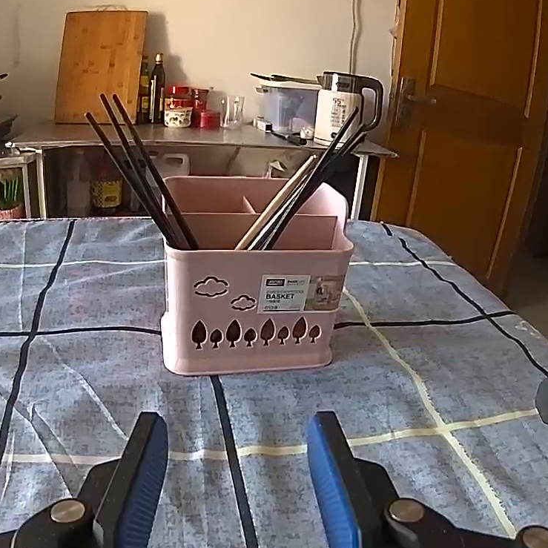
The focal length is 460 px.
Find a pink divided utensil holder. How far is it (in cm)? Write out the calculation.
Pixel: (248, 311)
Opposite edges: (165, 274), (344, 280)
Size in the image = √((344 - 165)² + (280 - 274)²) = 179 px
Real size ≈ 14.2 cm
Distance from the camera = focal length · real size / size in the image = 460 · 14.2 / 179 = 36.5 cm
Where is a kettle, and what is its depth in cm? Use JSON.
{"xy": [339, 96], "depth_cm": 127.2}
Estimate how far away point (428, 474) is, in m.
0.288
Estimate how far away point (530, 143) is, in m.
1.554
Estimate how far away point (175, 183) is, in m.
0.388
